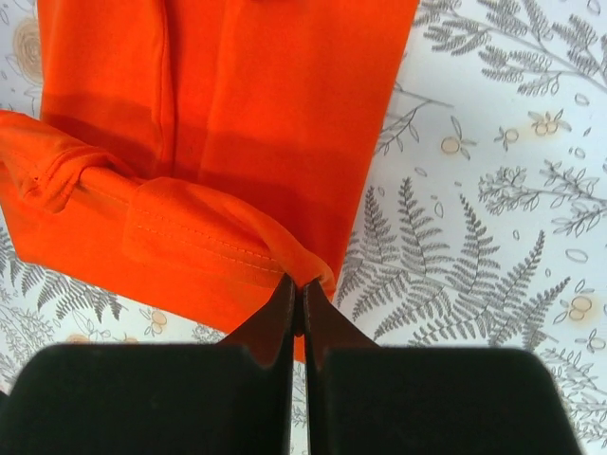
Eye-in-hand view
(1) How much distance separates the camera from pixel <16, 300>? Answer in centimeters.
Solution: 32.3
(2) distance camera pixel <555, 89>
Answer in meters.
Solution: 0.166
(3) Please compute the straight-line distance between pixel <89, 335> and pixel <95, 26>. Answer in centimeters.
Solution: 23.4
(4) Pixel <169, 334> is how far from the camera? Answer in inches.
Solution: 11.0
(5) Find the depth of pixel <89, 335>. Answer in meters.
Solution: 0.308
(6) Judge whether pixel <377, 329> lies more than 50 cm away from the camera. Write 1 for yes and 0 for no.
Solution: 0
